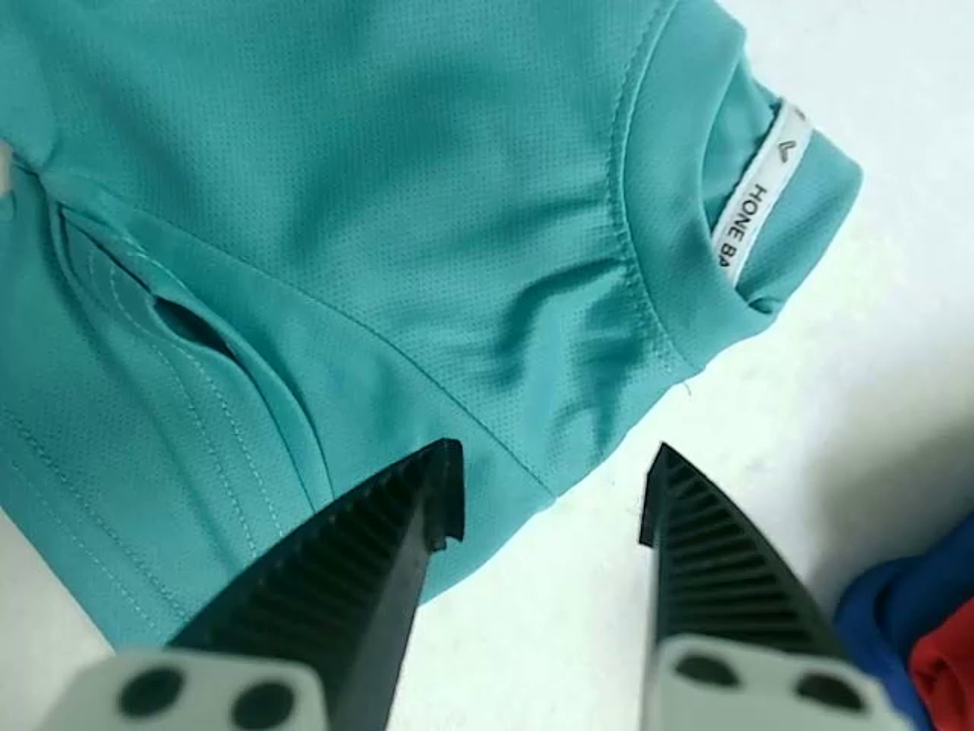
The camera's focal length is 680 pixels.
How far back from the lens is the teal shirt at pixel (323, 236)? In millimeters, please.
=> 166 mm
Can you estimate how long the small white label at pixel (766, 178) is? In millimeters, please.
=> 40 mm
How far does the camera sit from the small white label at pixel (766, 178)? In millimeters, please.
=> 162 mm
